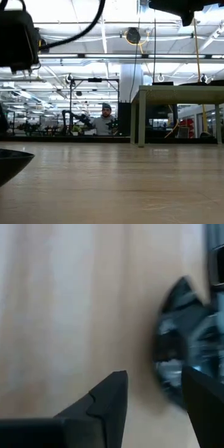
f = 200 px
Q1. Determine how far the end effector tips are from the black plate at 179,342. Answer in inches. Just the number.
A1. 1.4

